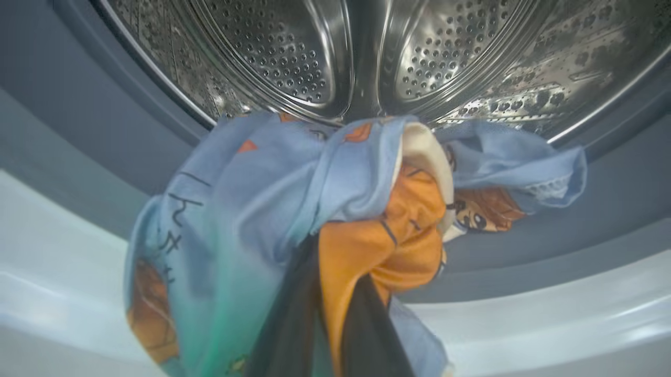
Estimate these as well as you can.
Measured from the camera, the point at <49, 329> is 123 mm away.
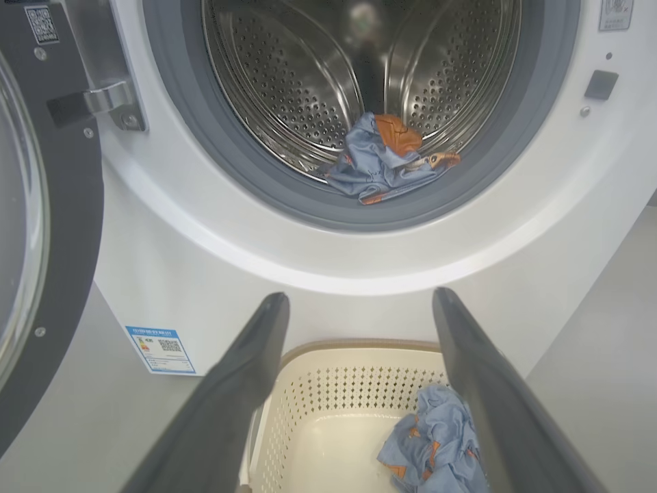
Measured from the camera, the washing machine door located at <66, 226> is 266 mm away.
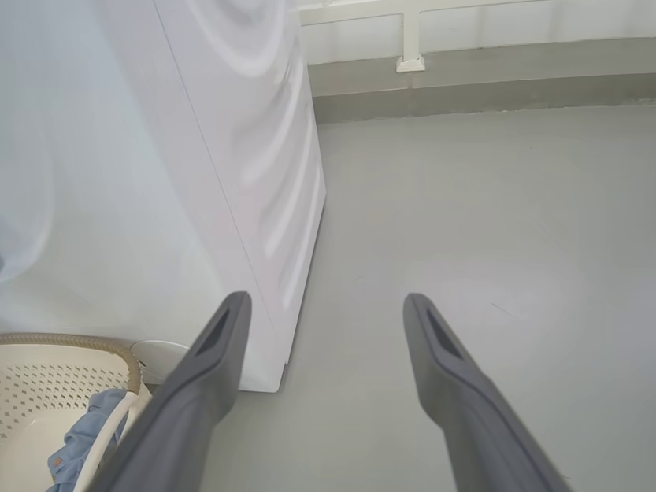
Measured from the camera, the white washing machine located at <127, 156> is 239 mm away.
